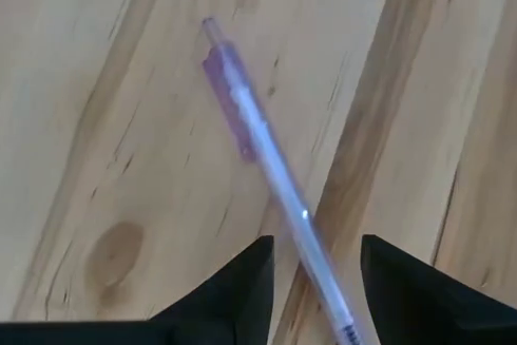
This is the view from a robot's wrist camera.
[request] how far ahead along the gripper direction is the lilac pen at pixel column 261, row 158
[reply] Around 27 mm
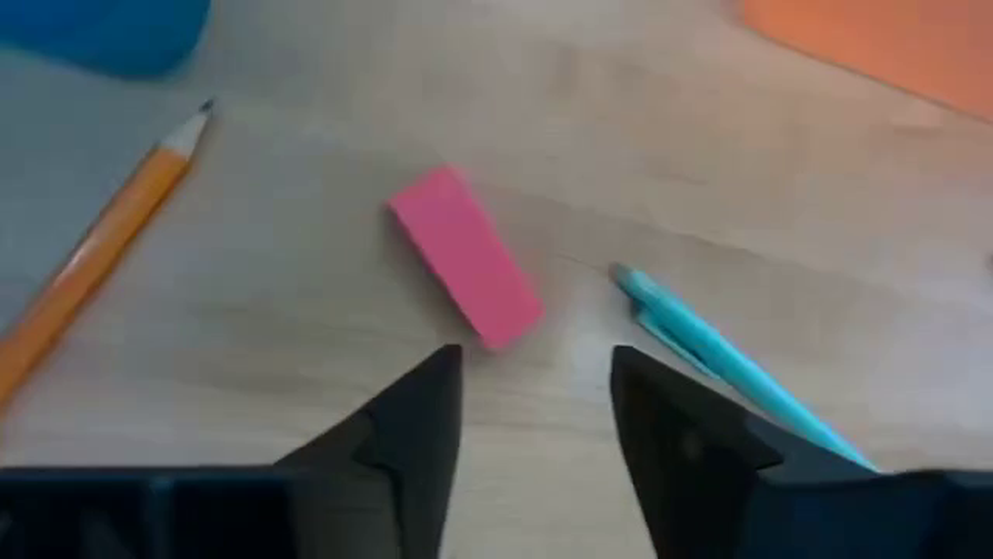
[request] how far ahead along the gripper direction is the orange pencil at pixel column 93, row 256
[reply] Around 9 mm
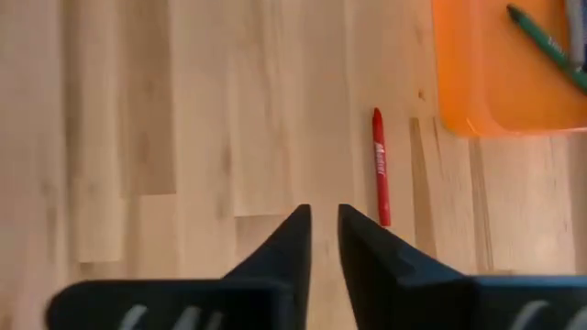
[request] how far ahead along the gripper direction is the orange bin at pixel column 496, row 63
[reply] Around 140 mm
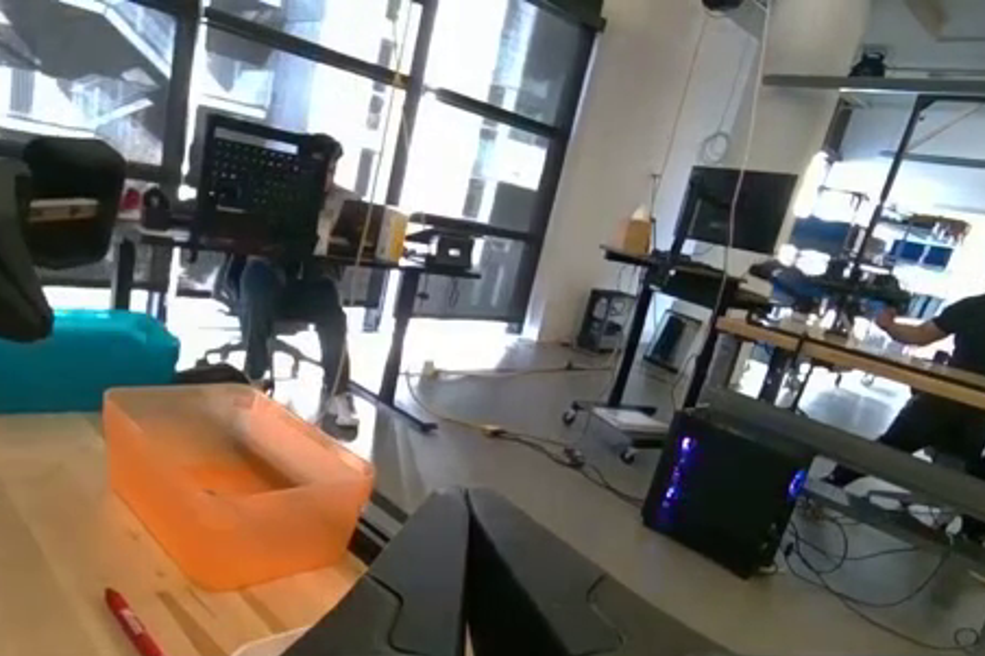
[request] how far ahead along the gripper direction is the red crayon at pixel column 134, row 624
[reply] Around 212 mm
